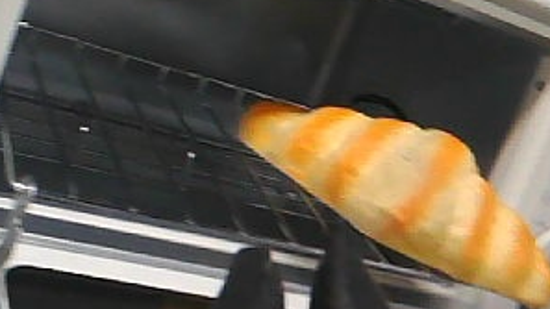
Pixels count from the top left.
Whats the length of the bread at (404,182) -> 14.6 centimetres
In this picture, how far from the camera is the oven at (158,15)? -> 54.7 centimetres
